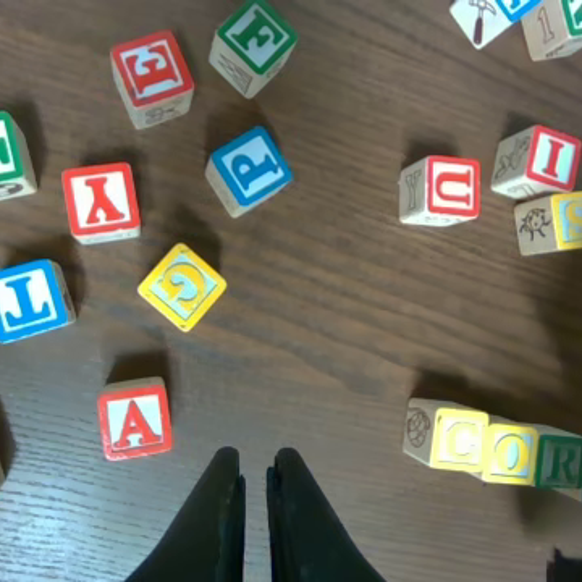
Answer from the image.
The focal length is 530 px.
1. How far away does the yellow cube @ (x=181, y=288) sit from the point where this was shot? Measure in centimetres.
Estimated at 23.8 cm.
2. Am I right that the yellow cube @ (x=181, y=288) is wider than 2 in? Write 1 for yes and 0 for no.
0
